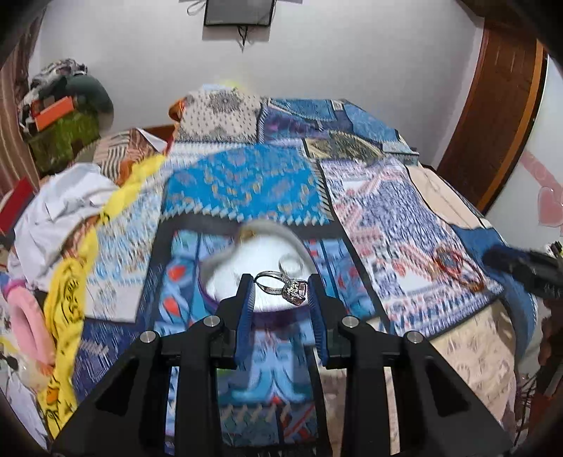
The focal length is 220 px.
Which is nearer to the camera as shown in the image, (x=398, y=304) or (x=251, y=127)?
(x=398, y=304)

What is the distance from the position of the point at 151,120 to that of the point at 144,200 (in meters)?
1.407

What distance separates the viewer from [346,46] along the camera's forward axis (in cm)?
103.2

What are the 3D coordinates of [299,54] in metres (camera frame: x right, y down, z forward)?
(0.110, -1.115, 1.070)

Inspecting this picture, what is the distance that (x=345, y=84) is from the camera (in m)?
1.253

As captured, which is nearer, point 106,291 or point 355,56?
point 106,291

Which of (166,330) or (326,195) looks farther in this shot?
(326,195)

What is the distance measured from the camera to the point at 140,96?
1.035m

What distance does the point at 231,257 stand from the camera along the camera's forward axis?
0.187 meters

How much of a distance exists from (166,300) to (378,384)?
0.177 meters

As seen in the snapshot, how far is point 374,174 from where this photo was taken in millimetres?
327

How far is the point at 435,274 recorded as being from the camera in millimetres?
176

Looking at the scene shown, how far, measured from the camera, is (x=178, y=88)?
1.087m

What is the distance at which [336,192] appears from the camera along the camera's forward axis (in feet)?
1.019

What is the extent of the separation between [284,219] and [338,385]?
7.55 inches

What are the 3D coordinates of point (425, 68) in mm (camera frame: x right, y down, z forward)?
(1184, -1310, 1109)

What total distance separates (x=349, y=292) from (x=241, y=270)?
0.309 ft

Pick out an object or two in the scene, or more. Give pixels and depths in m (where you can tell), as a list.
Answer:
- large stone [296,291]
- open purple jewelry box [234,270]: 0.179 m
